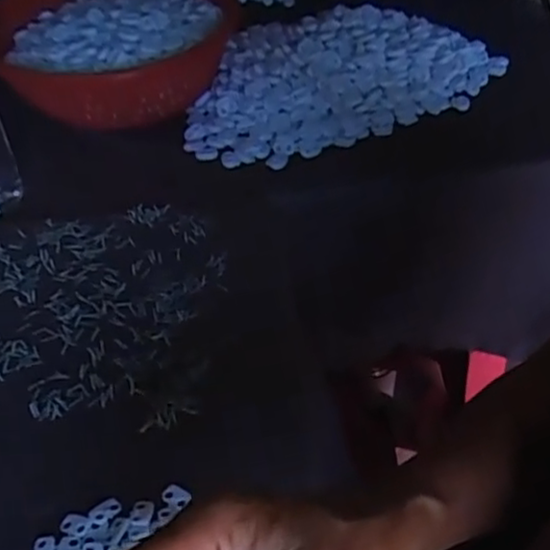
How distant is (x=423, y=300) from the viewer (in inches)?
28.46

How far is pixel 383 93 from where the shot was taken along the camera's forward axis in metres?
0.722

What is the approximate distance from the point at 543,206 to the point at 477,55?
20.7 cm

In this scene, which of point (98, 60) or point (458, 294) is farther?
point (458, 294)

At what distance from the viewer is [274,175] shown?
0.668m

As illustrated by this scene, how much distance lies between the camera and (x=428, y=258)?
681mm

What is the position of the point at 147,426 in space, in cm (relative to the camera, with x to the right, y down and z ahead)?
(-8.4, 10.0, 45.3)

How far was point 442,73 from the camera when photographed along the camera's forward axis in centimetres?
74.3

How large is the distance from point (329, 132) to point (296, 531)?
0.521 meters

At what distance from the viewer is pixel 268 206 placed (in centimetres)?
63.3

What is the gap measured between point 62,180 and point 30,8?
22.4cm

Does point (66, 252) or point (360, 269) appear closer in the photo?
point (66, 252)

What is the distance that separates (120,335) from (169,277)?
6.8 centimetres

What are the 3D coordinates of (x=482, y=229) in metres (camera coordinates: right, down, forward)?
(0.207, -0.045, 0.681)

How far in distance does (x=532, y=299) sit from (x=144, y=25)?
0.492 m

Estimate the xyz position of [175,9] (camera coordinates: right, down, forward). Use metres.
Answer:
(-0.102, -0.275, 0.745)

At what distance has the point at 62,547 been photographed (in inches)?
15.47

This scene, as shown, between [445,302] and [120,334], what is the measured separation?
37.1cm

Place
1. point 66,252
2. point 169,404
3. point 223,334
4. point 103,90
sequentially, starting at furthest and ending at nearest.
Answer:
point 103,90
point 66,252
point 223,334
point 169,404

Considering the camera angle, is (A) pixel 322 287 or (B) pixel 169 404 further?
(A) pixel 322 287

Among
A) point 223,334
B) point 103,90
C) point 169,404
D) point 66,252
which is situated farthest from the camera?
point 103,90

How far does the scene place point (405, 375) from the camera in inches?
34.61

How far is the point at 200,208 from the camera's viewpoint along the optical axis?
0.623 metres
